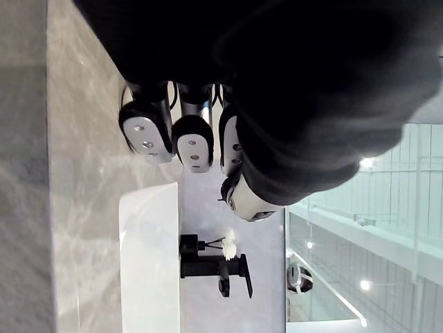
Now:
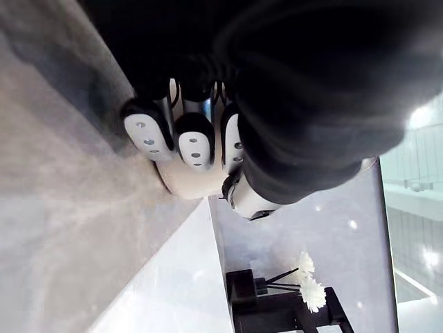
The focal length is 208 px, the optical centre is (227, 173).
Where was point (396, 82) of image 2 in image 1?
on the gripper
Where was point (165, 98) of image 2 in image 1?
on the gripper
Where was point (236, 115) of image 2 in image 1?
on the gripper
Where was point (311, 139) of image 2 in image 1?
on the gripper
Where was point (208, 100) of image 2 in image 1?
on the gripper
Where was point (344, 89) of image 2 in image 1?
on the gripper
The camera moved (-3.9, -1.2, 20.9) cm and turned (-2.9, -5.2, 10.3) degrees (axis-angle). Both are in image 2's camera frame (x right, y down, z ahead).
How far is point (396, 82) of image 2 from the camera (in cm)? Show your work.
In image 1: it moves with the camera, so can't triangulate
Depth by eye: about 4.1 cm
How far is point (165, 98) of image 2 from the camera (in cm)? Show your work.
In image 1: it moves with the camera, so can't triangulate
Depth by eye: about 9.6 cm
